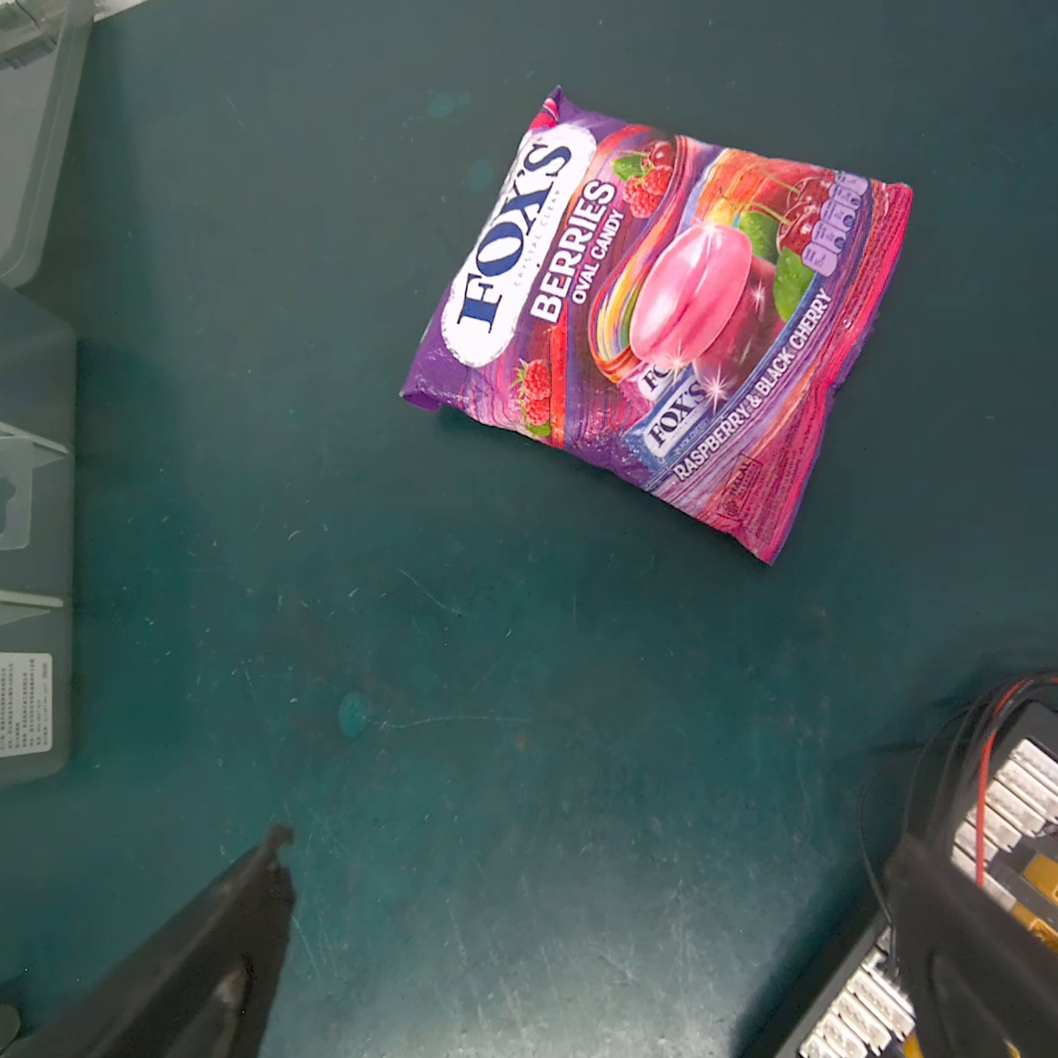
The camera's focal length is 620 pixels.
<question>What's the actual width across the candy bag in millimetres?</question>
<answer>Roughly 141mm</answer>
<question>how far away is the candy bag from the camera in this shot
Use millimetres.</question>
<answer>Roughly 209mm</answer>
